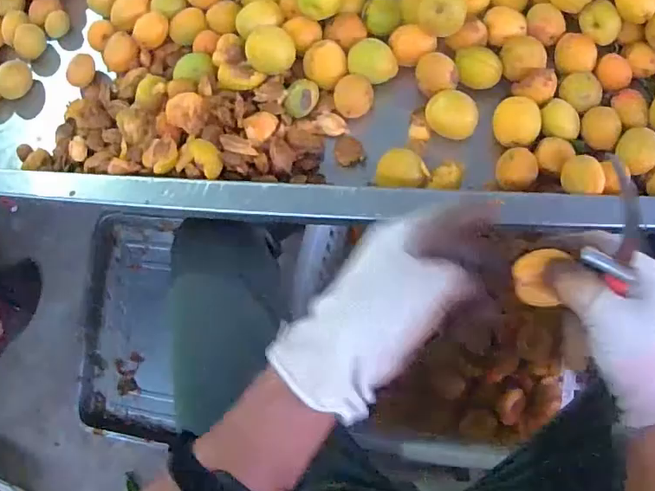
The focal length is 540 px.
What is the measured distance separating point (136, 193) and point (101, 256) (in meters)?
0.511

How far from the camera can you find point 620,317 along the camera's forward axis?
0.276 metres

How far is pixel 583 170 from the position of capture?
0.387 meters

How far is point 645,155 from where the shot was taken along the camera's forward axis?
0.393 meters

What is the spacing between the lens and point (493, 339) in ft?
2.036

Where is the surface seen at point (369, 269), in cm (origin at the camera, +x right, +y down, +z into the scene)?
(2.3, 1.3, 29.1)

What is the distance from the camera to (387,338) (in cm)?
27.3

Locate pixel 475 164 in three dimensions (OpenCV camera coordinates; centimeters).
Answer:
(13.0, -7.1, 45.5)

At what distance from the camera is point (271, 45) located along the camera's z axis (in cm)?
44.1

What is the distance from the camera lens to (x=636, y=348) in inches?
10.80

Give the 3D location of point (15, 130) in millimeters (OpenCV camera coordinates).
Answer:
(-354, -114, 514)

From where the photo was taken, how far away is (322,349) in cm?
27.1

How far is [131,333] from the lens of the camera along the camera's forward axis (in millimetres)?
833

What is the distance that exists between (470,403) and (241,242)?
315 mm
